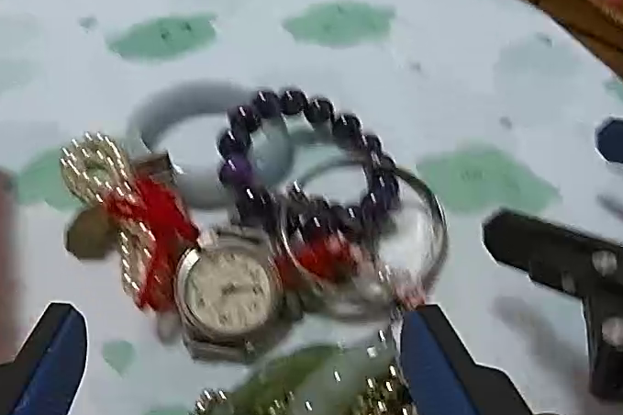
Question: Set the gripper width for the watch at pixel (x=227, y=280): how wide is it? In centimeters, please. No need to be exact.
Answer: 4cm

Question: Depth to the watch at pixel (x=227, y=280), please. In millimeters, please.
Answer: 186mm

